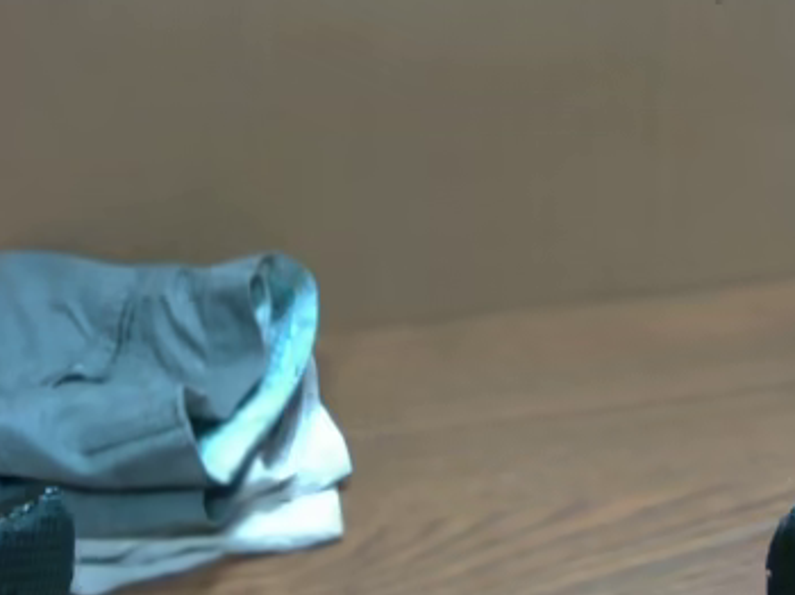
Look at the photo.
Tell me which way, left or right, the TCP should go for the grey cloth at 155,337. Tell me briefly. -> Left, judging by the image.
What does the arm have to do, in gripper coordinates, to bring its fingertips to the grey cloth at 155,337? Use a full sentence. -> It's 0.178 m to the left, 0.181 m down and 0.344 m forward.
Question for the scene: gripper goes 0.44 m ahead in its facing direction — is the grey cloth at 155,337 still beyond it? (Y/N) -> N.
